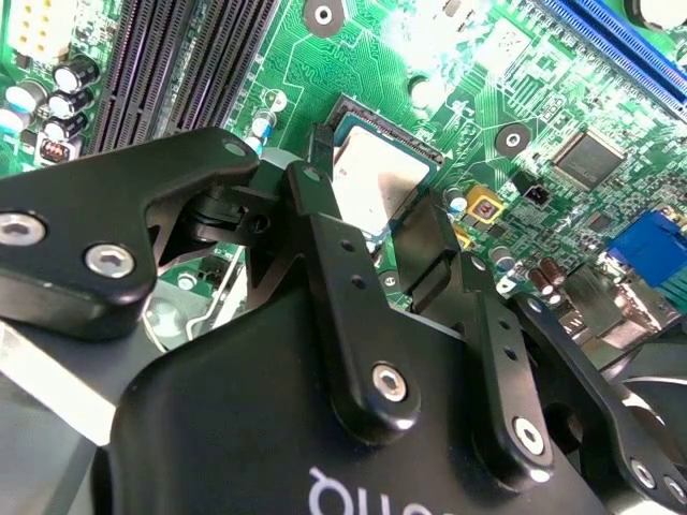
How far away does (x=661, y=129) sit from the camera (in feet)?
0.474

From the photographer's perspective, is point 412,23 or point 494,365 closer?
point 494,365

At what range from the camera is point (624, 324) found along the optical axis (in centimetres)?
15.7

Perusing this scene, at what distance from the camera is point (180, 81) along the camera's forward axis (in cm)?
13.3

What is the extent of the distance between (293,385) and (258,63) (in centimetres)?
10.4

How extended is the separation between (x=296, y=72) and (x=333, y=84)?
1.2 cm

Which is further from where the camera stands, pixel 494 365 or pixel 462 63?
pixel 462 63

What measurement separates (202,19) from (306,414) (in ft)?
0.377

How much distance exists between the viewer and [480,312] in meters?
0.101

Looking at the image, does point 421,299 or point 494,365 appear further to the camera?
point 421,299

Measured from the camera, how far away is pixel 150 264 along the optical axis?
2.70 inches

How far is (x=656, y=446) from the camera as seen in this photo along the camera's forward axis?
9.7cm

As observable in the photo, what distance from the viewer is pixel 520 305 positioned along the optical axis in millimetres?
124

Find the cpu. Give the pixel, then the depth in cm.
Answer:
(376, 177), 14.8 cm

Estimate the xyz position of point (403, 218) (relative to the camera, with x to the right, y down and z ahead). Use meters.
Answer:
(0.023, -0.014, 0.161)

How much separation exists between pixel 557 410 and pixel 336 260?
7.1 centimetres

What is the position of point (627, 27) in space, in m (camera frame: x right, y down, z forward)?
(0.079, -0.063, 0.116)

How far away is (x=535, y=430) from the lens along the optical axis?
0.246 ft
